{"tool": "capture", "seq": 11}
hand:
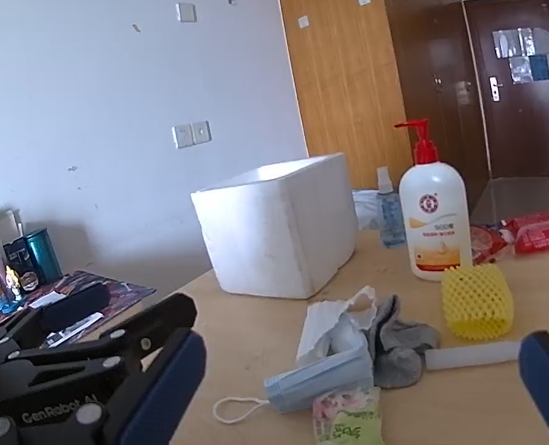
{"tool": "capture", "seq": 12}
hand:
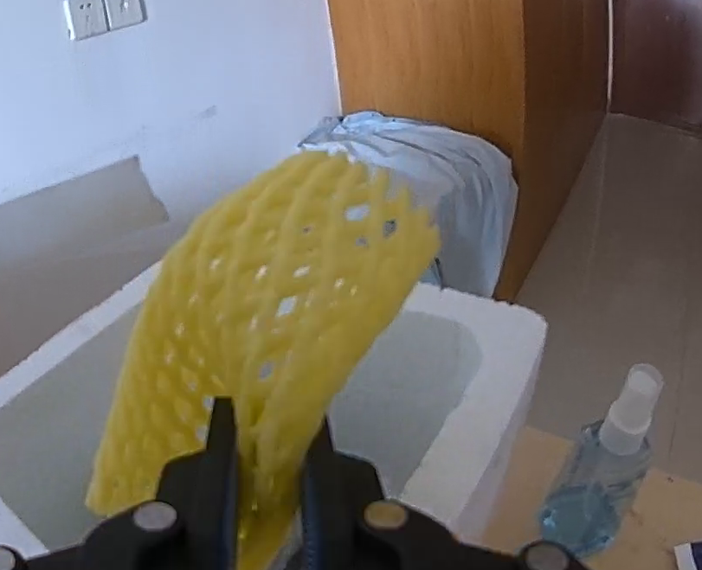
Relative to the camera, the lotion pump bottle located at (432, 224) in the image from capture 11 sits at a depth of forty-one centimetres.
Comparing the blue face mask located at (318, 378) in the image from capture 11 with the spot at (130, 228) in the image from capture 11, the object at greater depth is the spot at (130, 228) in the image from capture 11.
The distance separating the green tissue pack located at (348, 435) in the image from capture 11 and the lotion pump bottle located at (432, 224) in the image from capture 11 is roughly twenty-eight centimetres.
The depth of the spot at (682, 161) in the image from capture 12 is two hundred sixty centimetres.
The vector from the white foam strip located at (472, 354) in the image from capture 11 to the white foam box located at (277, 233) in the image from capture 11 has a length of twenty-seven centimetres.
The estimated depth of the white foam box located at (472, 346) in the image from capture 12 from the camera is eighteen centimetres.
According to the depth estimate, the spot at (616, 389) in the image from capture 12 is one hundred thirty-two centimetres from the camera.
